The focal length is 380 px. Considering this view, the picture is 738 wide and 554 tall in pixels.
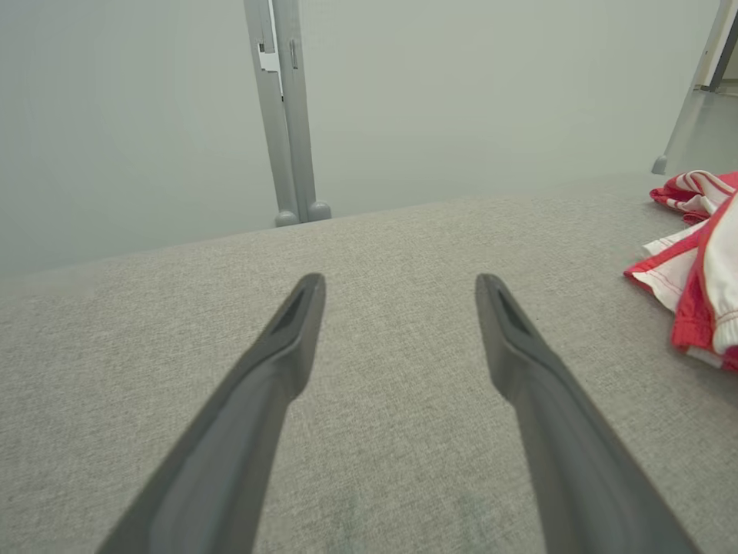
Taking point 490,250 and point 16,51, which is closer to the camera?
point 490,250

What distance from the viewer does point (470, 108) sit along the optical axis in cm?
70.1

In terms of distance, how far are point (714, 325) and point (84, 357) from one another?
0.36 meters

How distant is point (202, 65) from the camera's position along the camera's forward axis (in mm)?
523

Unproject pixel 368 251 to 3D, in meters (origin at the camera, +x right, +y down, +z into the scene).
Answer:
(0.000, -0.021, 0.318)

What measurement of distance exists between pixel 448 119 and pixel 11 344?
0.69m

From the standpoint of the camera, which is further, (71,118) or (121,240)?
(121,240)

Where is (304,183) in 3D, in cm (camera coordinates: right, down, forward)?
(-11.4, -16.8, 67.7)

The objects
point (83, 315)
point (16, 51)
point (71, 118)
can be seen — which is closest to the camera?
point (83, 315)

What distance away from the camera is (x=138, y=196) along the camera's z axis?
587 millimetres

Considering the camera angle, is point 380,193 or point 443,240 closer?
point 443,240

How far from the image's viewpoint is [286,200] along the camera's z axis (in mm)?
681

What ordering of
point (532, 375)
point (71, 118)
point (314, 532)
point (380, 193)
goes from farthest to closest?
point (380, 193) > point (71, 118) > point (314, 532) > point (532, 375)

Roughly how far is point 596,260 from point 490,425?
0.20 meters

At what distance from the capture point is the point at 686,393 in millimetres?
195

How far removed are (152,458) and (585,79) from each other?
94.8 cm

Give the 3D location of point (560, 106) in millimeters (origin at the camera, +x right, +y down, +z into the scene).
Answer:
(412, -366, 768)

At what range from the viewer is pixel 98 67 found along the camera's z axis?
1.585ft

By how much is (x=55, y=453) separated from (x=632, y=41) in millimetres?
1073

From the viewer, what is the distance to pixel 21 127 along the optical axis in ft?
1.60

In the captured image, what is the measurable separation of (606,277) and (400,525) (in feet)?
0.78

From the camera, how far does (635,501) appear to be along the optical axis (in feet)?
0.17

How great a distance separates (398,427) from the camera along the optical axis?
0.597 feet
